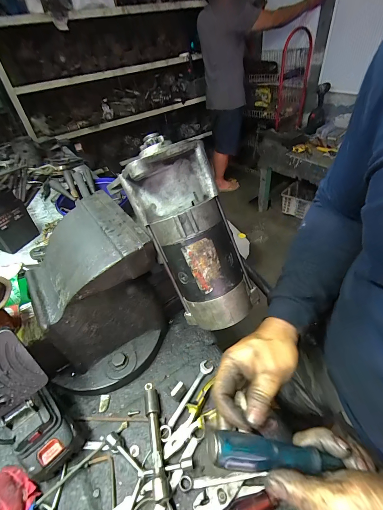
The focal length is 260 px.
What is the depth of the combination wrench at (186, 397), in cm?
45.3
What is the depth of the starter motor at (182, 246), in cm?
30.3
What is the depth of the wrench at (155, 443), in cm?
40.7
